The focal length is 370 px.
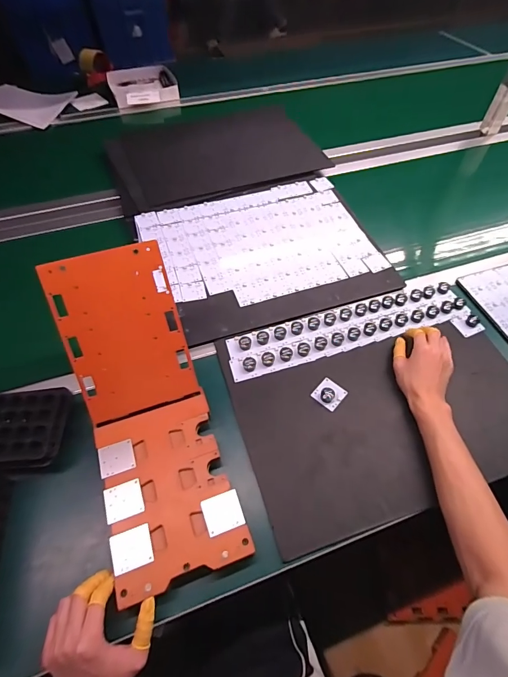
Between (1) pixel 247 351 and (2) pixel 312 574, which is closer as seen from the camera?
(1) pixel 247 351

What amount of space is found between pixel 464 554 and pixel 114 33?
2.475 metres

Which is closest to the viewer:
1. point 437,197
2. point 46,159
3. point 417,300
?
point 417,300

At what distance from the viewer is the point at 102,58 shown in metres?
1.218

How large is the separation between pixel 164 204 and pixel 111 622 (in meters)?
0.777

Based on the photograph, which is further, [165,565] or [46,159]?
[46,159]

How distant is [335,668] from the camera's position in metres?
0.774

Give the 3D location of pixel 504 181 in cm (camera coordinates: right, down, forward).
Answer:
(120.1, -75.3, 177.1)

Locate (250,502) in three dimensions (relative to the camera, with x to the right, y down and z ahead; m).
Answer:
(-0.004, 0.232, 0.523)

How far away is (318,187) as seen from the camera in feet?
2.932

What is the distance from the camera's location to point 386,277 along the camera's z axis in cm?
75.6

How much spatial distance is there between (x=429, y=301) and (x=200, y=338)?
0.449 m

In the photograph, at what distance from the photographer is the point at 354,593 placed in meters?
0.836

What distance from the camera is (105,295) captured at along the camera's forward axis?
0.509 m

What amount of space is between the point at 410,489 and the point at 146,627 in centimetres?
37.7

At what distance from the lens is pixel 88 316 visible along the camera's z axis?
1.668 feet

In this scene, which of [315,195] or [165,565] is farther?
[315,195]

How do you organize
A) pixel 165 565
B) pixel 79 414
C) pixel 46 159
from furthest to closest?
pixel 46 159, pixel 79 414, pixel 165 565

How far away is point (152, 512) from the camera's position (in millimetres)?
479

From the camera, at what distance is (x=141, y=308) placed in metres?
0.523

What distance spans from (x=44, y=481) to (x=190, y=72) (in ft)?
6.536

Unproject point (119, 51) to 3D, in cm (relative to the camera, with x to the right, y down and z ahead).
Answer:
(-70.0, -148.9, 191.5)

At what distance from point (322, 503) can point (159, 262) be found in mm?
406
